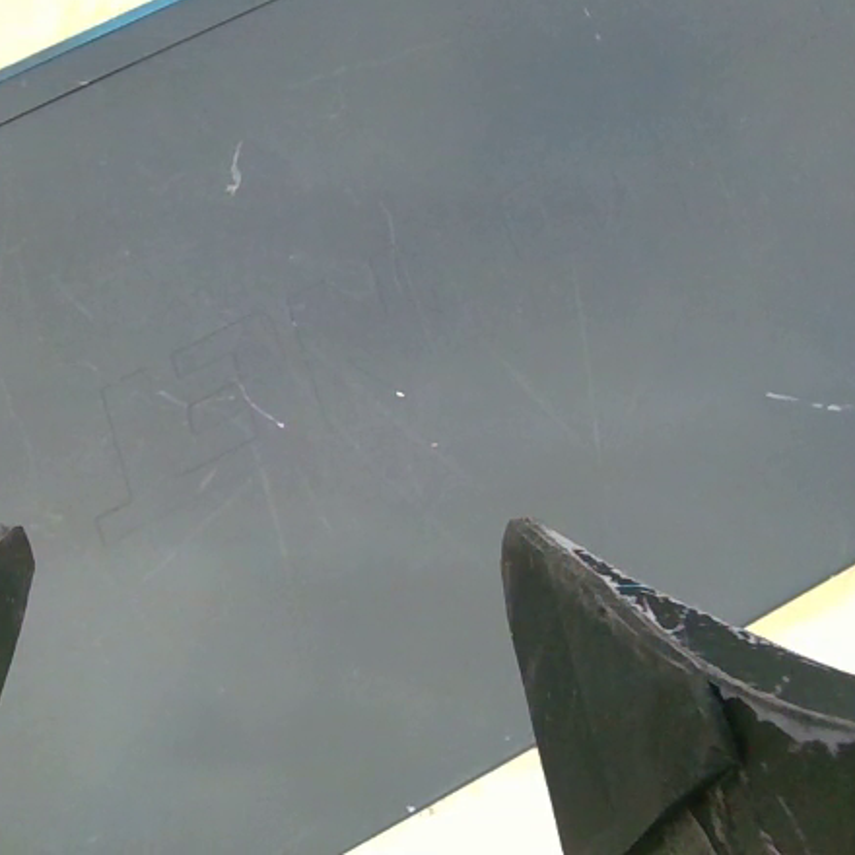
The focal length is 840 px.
side shift to align with the dark board at x=529, y=218:
Right 3 inches
the dark board at x=529, y=218 axial distance ahead of gripper:
6 inches
